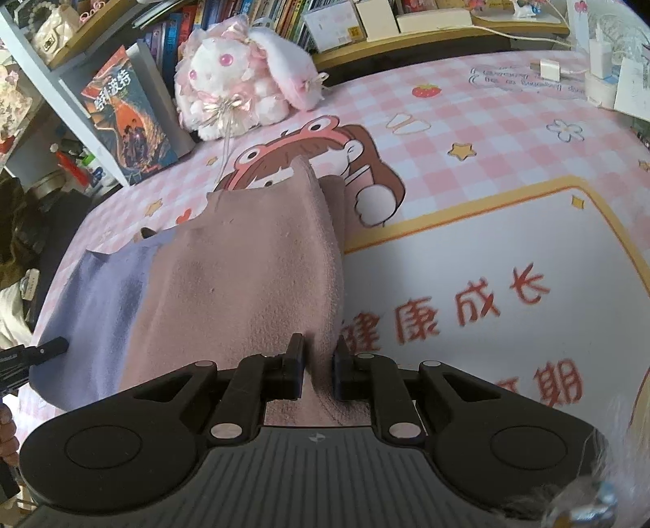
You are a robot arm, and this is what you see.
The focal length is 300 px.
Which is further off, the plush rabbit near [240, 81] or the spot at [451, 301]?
plush rabbit near [240, 81]
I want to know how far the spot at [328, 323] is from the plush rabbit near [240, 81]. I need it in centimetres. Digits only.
35.4
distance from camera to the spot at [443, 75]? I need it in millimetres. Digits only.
319
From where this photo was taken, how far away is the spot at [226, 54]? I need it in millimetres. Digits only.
305
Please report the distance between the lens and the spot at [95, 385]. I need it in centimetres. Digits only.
20.2
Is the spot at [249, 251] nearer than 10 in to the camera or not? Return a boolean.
true
